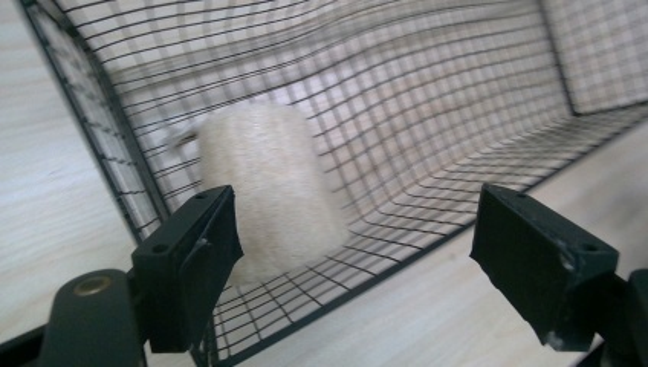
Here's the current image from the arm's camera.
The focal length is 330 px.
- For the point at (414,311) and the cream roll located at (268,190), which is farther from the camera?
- The point at (414,311).
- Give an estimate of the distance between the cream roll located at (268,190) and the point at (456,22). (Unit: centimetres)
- Roughly 22.4 cm.
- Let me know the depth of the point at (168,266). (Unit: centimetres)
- Roughly 6.3 cm.
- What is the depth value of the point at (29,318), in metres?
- Roughly 0.162 m.
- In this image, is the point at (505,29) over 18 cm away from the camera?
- Yep.
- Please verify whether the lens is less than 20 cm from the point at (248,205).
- Yep.
